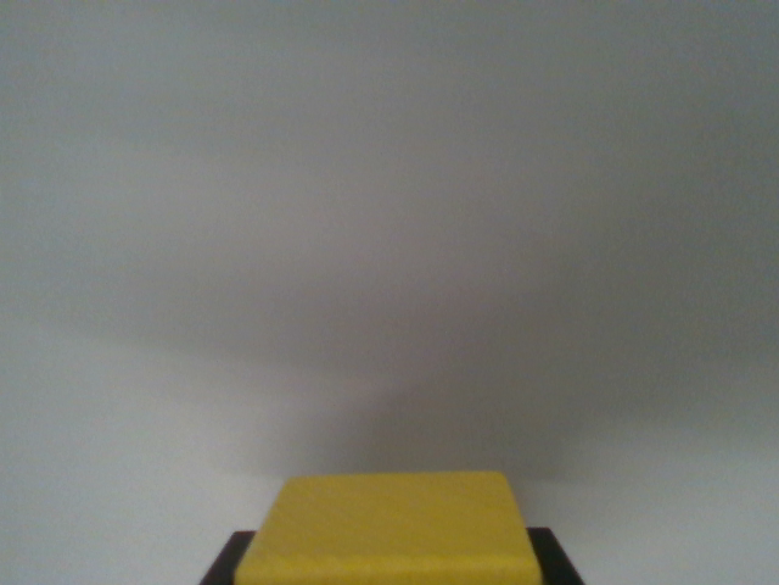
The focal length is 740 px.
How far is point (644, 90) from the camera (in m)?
0.16
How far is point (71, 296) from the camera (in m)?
0.17
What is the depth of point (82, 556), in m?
0.17
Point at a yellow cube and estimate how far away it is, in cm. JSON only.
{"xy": [382, 529], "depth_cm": 11.9}
